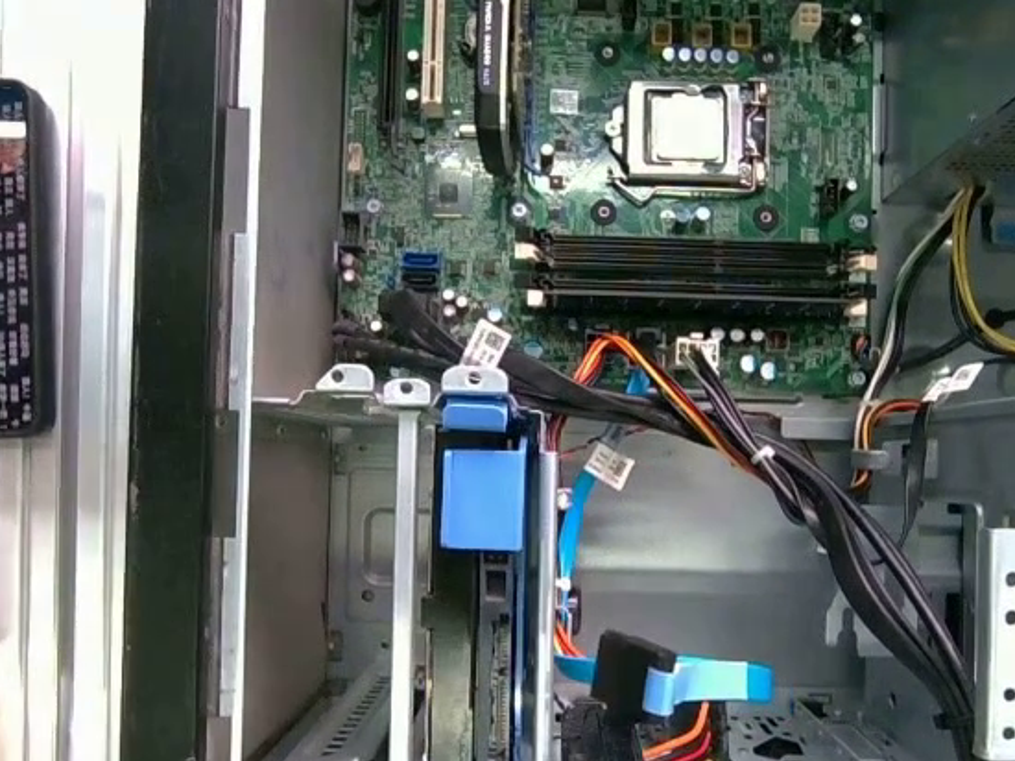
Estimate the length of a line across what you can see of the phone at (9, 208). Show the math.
Real span ≈ 16.4 cm
Endpoints: (9, 82), (9, 436)
Span in pixels = 436 - 82 = 354 px
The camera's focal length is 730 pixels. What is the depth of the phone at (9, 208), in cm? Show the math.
Distance = focal length × real span / span in pixels = 730 × 16.4 / 354 = 33.8 cm
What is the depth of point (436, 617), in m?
0.195
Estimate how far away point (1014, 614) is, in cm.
18.7
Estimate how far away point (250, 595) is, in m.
0.236
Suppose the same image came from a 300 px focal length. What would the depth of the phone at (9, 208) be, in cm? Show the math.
Distance = focal length × real span / span in pixels = 300 × 16.4 / 354 = 13.9 cm
